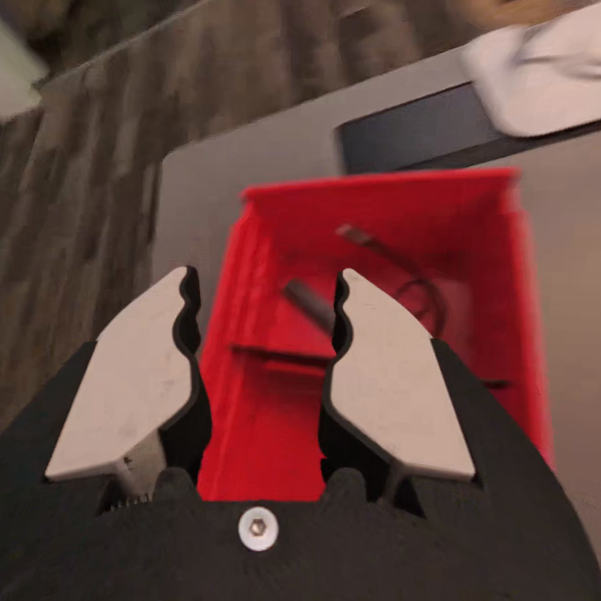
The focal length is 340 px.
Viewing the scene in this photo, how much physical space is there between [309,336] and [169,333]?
26.2 centimetres

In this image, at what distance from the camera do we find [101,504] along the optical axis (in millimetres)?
54

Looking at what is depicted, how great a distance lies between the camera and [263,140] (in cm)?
46.8

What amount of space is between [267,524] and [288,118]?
50.9 centimetres

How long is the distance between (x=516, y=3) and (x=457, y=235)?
163 millimetres

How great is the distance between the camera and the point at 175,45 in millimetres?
2028

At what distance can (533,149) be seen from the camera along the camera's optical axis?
358 mm

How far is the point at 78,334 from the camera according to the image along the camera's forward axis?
4.538 feet

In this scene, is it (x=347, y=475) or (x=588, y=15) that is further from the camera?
(x=588, y=15)

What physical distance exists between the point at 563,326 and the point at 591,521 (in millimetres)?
137

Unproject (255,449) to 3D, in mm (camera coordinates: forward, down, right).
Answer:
(318, 140, -45)

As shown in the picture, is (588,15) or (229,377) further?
(588,15)

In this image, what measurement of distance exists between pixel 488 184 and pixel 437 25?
1.639m

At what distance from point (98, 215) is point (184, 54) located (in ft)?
3.754

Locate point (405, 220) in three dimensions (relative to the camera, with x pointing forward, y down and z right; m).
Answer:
(0.306, -0.070, 0.090)

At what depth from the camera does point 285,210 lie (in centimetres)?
31.2

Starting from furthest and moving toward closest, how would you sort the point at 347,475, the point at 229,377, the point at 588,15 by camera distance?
1. the point at 588,15
2. the point at 229,377
3. the point at 347,475

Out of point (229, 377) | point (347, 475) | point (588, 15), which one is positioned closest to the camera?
point (347, 475)

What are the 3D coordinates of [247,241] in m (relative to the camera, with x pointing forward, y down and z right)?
(0.314, -0.056, -0.052)

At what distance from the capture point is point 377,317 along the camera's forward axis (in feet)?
0.332

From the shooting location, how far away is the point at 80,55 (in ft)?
7.932

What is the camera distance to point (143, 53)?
2.119 meters
